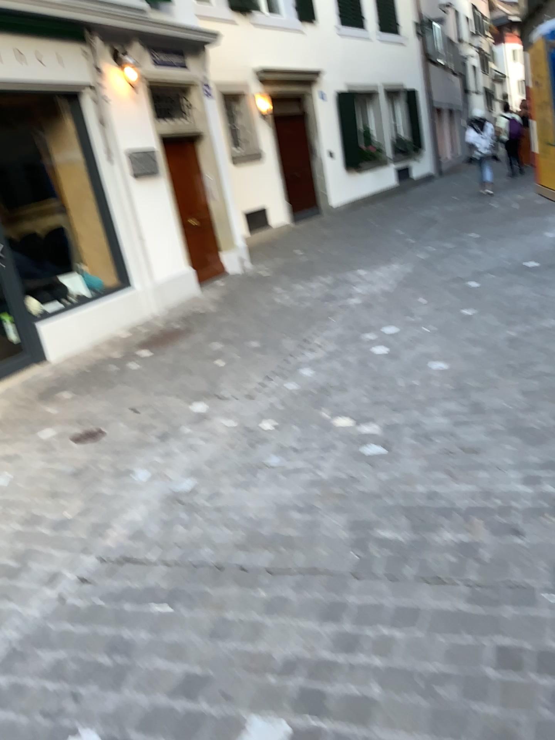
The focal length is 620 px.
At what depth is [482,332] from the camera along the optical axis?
4.11 metres

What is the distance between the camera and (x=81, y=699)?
1.77m

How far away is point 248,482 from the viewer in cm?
284

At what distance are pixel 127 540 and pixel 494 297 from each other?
342 cm

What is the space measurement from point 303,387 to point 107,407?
1442mm

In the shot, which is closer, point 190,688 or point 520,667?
point 520,667

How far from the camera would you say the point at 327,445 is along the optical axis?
303 cm

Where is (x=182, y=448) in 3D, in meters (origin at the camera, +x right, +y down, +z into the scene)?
(-0.52, 0.48, 3.42)

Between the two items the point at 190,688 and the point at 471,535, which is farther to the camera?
the point at 471,535

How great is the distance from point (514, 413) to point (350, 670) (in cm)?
164

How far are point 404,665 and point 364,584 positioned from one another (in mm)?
369

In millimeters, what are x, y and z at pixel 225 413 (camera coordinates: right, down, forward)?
(-312, 317, 3805)

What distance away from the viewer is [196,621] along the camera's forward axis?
6.50 ft

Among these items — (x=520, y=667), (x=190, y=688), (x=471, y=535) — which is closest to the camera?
(x=520, y=667)

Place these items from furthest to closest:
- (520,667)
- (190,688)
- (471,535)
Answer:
(471,535) → (190,688) → (520,667)

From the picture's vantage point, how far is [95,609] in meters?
2.18

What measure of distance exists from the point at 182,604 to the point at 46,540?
0.95 metres

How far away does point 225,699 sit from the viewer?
5.36 ft

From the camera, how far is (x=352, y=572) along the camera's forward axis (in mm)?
2029

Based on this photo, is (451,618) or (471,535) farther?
(471,535)

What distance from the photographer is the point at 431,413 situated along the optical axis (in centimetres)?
309

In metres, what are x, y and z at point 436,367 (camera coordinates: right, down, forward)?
(0.96, 0.03, 3.71)

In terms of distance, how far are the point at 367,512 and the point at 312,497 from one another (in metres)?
0.29
